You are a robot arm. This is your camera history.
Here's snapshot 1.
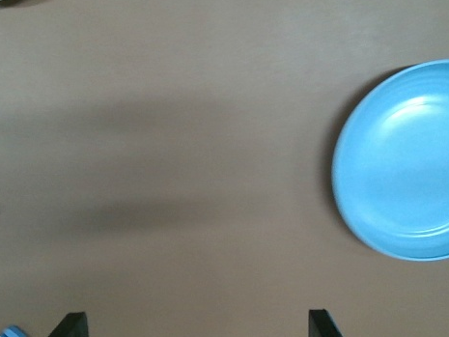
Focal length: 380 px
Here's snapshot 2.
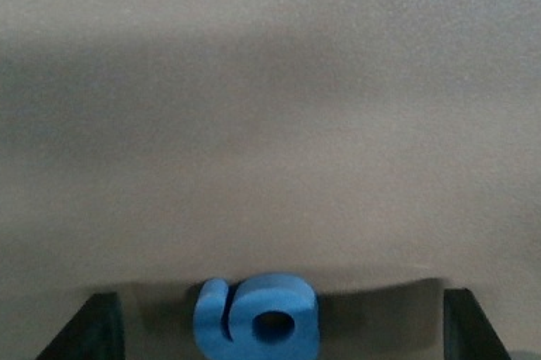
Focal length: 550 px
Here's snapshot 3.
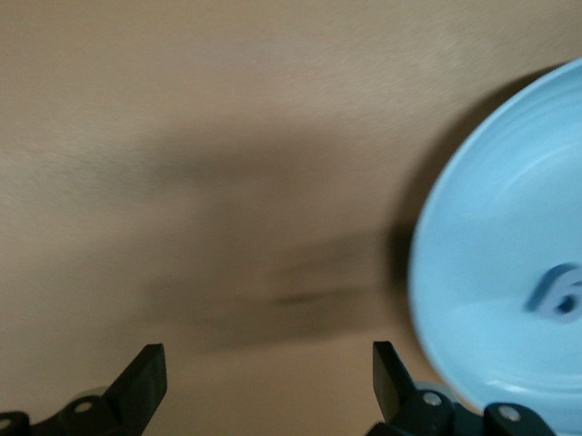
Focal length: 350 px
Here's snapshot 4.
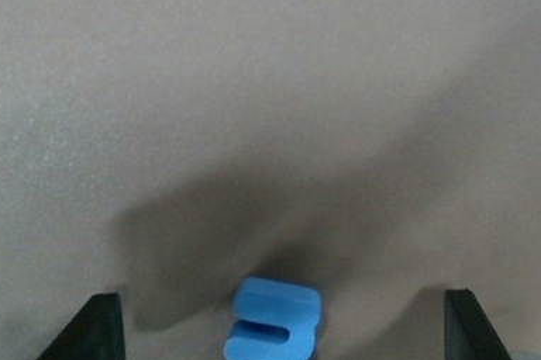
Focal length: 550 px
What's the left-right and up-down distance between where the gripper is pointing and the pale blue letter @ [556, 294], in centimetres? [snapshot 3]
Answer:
The move is 15.0cm right and 1.8cm up.
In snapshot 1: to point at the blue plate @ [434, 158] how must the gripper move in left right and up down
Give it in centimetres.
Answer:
About 22.6cm right and 5.6cm up.
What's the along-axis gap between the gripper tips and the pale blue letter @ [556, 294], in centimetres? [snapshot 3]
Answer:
Roughly 2.0cm ahead of the tips.
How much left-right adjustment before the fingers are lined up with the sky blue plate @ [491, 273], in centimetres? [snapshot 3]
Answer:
Around 11.8cm right.
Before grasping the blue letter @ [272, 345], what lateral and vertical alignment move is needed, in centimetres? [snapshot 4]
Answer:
Shift 0.2cm left and 0.6cm down.
